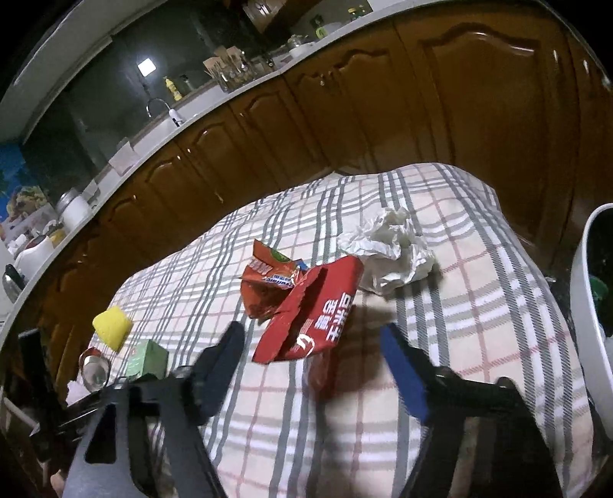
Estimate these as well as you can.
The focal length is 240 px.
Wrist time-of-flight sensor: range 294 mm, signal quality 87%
<question>How far is the orange-red wrapper at pixel column 268, row 280 from me, looking through this camera (inches)? Reply in plain English.</question>
<answer>About 6.9 in from the camera.</answer>
<question>How much farther from the viewer is the spot at column 137, row 317 than the crumpled white tissue at pixel column 391, row 249 (inches)? Reply in plain English.</question>
<answer>7.2 in more distance.</answer>
<question>How far is the torn red snack bag at pixel column 314, row 318 from where the picture was taken (inches)? Reply in plain English.</question>
<answer>Estimated at 4.6 in.</answer>
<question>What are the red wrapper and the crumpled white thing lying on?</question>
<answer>A checked cloth</answer>
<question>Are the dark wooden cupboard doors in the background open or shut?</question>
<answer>The cupboard doors are shut.</answer>
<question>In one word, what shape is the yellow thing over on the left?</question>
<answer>Rectangular</answer>
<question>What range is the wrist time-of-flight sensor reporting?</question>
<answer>294 mm</answer>
<question>how much further back is the spot at column 394, row 162 compared to the spot at column 324, row 253
Give it in inches. Reply in plain English.</question>
<answer>24.6 in, approximately.</answer>
